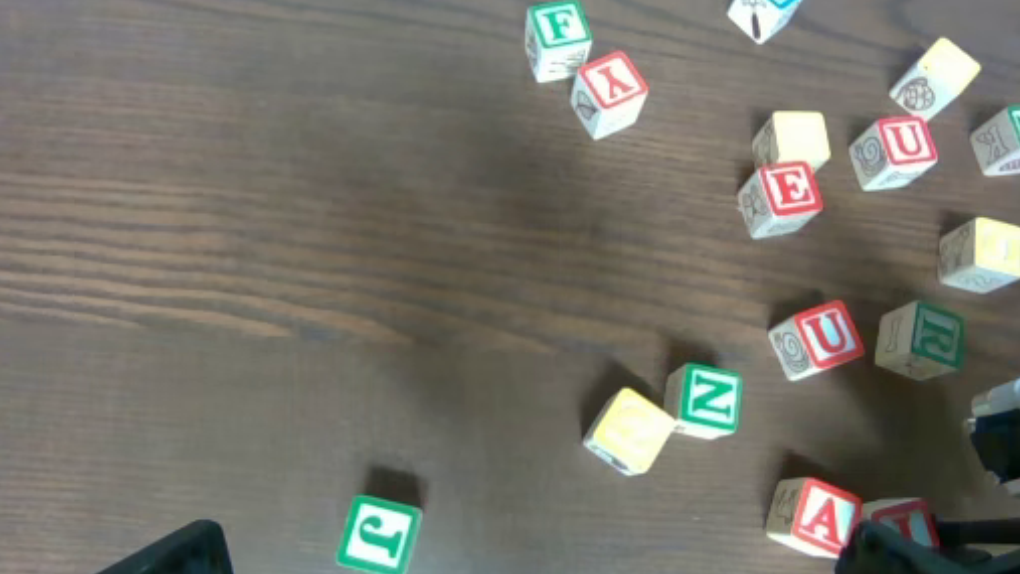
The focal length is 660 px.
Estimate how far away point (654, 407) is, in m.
0.31
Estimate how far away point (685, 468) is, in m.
0.34
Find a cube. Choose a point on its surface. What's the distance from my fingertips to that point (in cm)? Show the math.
Where the fingertips would meet: at (523, 561), depth ≈ 9.5 cm
Cube: at (813, 516), depth ≈ 30.6 cm
Forward = object depth - fingertip depth = 30.6 - 9.5 = 21.1 cm
Right of the fingertips ≈ 13.4 cm
Down from the fingertips ≈ 5.4 cm
Total distance = sqrt(forward^2 + right^2 + down^2) = sqrt(21.1^2 + 13.4^2 + 5.4^2) = 25.6 cm
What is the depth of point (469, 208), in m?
0.36
